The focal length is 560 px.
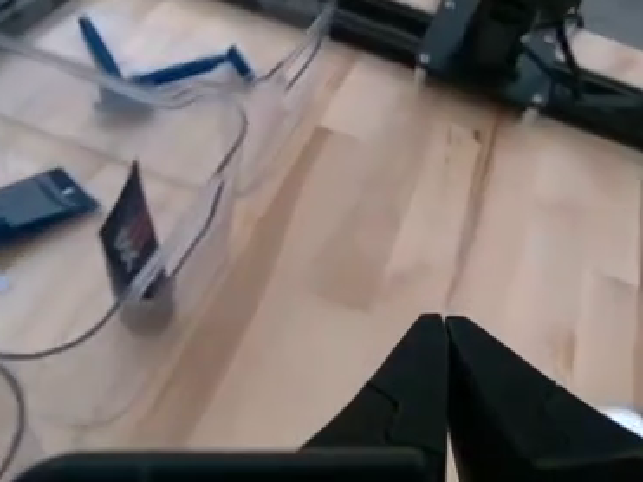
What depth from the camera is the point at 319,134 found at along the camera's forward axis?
455 mm

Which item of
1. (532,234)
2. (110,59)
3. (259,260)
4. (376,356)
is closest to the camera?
(376,356)

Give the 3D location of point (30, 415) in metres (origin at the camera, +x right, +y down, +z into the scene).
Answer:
(-0.147, 0.089, 0.305)

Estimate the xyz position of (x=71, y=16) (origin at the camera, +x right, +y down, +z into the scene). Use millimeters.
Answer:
(-209, -190, 505)

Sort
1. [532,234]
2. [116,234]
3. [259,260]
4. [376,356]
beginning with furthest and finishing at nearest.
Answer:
[532,234]
[259,260]
[376,356]
[116,234]

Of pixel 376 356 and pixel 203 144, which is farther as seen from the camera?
pixel 203 144

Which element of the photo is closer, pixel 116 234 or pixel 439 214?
pixel 116 234

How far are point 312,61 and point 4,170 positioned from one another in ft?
0.845

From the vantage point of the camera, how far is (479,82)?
49.2 cm

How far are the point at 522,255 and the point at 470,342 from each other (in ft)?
1.106

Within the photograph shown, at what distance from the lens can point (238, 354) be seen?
1.098 ft

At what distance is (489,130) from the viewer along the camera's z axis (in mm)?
484

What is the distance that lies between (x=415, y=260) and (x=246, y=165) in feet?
0.469

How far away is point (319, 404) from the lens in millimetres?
320

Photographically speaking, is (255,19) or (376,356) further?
(255,19)

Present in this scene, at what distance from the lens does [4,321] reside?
1.097 ft

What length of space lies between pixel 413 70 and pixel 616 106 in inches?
7.44

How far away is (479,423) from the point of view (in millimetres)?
74

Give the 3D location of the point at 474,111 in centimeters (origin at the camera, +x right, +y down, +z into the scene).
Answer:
(13.9, -11.7, 49.7)

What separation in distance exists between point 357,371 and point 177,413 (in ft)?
0.334

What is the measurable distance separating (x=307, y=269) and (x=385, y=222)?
71 mm

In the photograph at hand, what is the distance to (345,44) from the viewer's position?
0.534 meters

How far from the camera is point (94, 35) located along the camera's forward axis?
0.478 m
